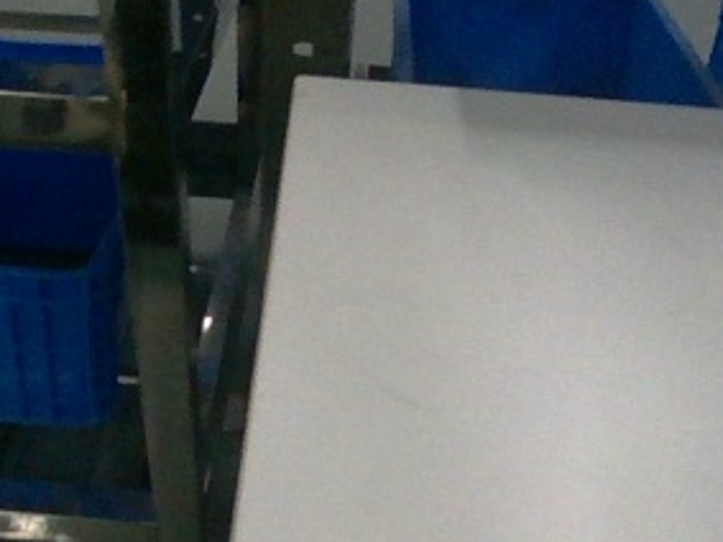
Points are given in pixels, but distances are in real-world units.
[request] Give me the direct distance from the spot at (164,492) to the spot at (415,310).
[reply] The segment joining the spot at (164,492) and the spot at (415,310) has a length of 0.502 metres.
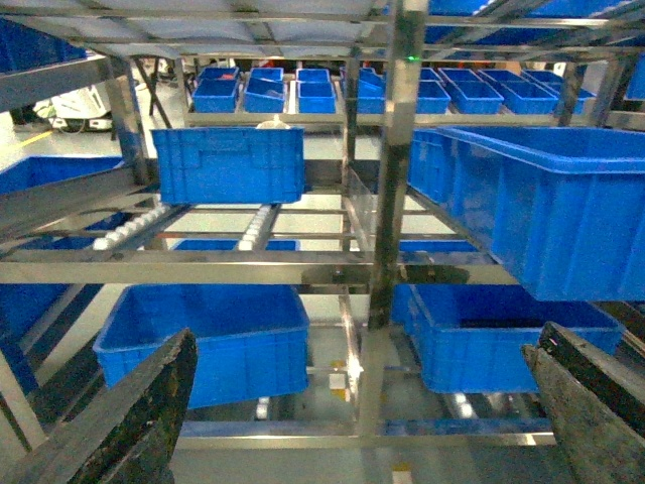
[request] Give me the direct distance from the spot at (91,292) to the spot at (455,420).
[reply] The segment joining the spot at (91,292) and the spot at (455,420) has a length of 0.939 metres.
